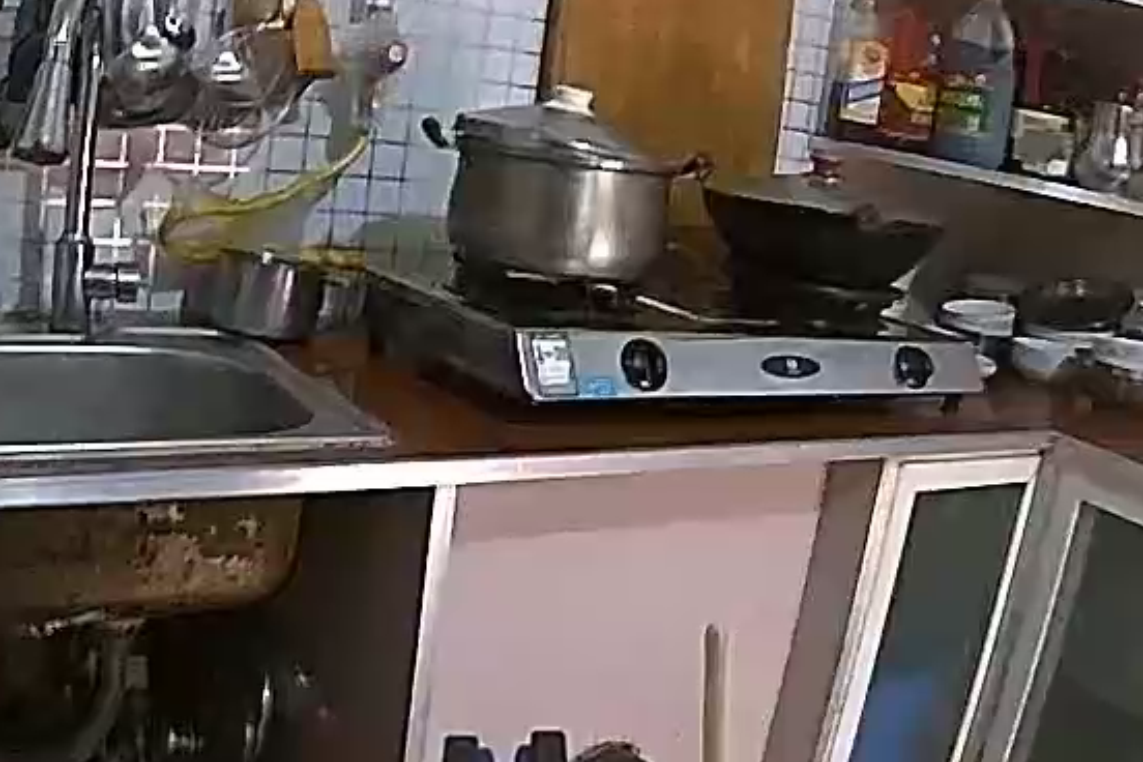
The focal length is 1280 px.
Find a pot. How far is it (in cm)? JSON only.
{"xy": [553, 193], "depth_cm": 131.0}
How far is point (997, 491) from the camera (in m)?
1.548
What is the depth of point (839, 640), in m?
1.486
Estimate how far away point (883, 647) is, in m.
1.531
